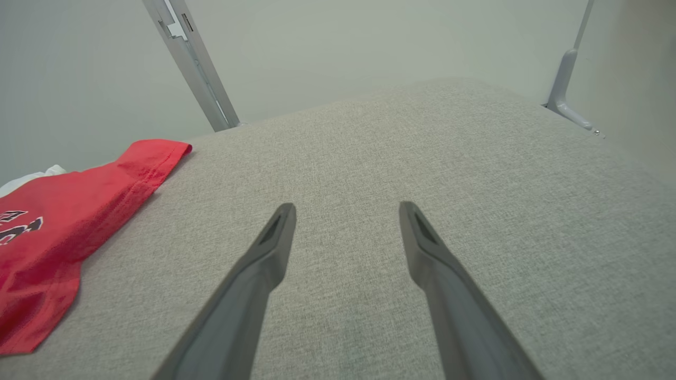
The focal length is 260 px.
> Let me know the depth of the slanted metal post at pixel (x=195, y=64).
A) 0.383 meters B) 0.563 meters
B) 0.563 meters
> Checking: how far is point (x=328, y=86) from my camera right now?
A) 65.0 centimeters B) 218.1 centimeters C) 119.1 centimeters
A) 65.0 centimeters
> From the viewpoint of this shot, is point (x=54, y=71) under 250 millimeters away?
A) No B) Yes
A) No
